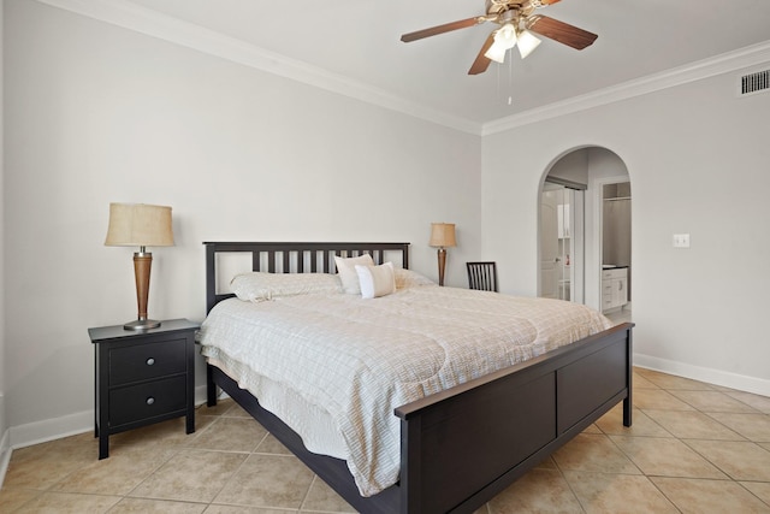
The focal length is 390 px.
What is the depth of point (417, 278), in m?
3.564
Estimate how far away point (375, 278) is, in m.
2.922
